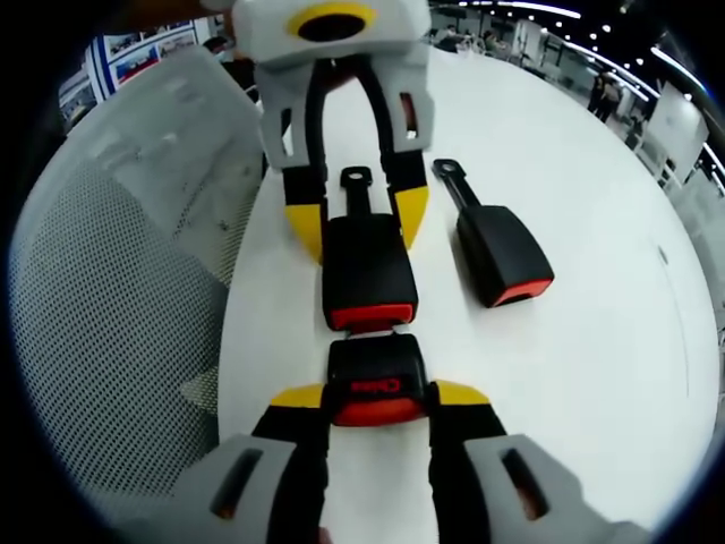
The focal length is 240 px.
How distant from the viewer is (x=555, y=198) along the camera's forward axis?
7.70 inches

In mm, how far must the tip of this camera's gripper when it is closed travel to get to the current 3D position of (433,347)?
40

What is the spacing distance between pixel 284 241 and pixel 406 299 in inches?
4.16

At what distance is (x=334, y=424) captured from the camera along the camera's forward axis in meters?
0.103

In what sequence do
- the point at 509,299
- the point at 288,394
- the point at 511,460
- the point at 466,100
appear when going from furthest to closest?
the point at 466,100
the point at 509,299
the point at 288,394
the point at 511,460

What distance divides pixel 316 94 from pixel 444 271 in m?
0.136

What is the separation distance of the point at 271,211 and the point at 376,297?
0.132 m

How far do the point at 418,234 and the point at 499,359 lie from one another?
0.341 ft

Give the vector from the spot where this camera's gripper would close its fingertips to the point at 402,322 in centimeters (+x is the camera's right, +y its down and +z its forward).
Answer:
(1.4, -3.7, 0.4)

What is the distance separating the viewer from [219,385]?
0.398 feet

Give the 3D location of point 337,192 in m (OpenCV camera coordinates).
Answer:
(-0.028, -0.073, 0.196)

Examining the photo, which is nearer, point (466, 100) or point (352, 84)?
point (466, 100)

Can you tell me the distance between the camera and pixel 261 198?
19.9 cm

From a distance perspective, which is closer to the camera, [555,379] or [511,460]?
[511,460]

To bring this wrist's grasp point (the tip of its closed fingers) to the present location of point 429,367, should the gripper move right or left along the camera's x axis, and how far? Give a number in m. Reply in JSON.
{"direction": "right", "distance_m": 0.030}

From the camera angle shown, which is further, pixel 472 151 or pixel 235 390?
pixel 472 151

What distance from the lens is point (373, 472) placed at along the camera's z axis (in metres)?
0.099

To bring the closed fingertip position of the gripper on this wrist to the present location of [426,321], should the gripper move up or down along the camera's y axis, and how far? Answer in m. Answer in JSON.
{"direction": "up", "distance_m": 0.035}

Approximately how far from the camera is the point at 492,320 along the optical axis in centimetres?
13.9

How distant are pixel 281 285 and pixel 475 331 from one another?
0.426ft

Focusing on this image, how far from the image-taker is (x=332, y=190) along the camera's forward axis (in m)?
0.198

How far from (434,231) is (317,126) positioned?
110mm

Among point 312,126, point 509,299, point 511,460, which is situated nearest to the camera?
point 511,460

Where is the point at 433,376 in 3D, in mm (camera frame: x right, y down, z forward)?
(36, 56, 124)

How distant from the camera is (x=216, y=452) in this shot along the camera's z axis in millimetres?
45

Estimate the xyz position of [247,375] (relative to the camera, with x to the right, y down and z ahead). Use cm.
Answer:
(-7.6, 6.1, 12.6)

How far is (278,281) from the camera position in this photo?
15.6 cm
